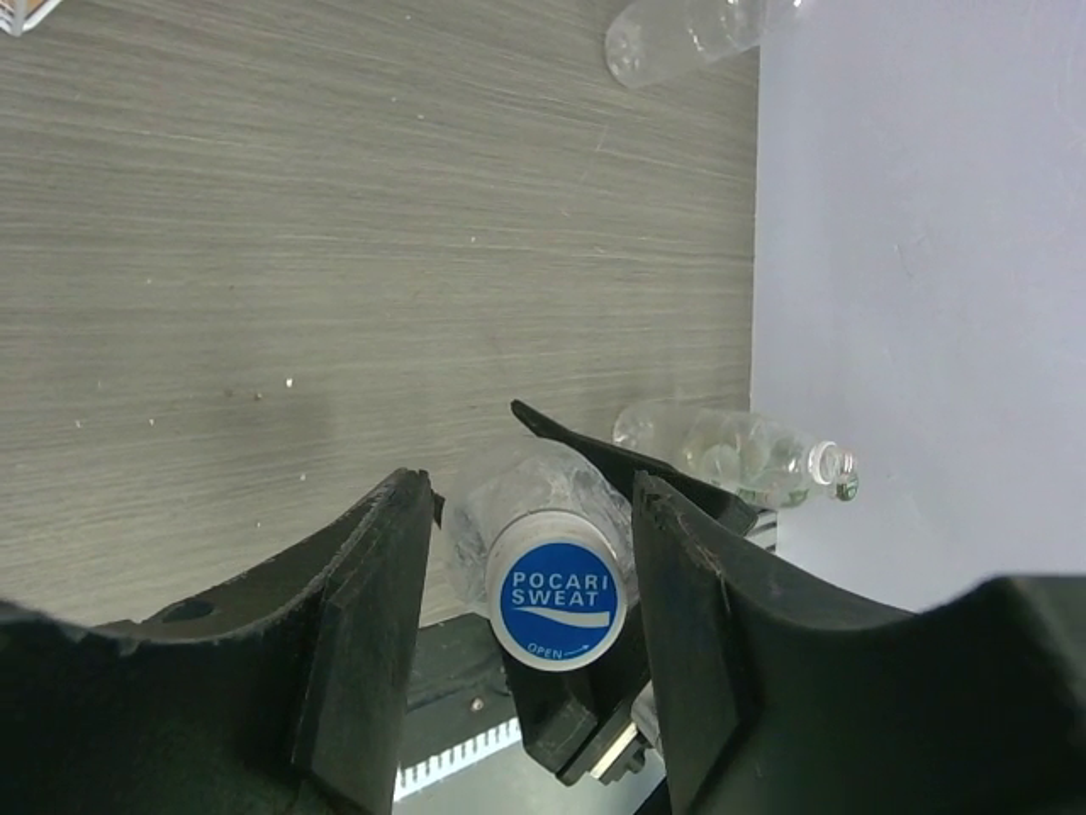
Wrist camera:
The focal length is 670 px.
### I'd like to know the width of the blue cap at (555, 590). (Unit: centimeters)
2.9 cm

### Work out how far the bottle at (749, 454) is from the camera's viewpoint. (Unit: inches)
20.1 in

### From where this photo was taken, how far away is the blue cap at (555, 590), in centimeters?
14.2 cm

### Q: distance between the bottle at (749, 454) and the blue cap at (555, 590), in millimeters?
399 mm

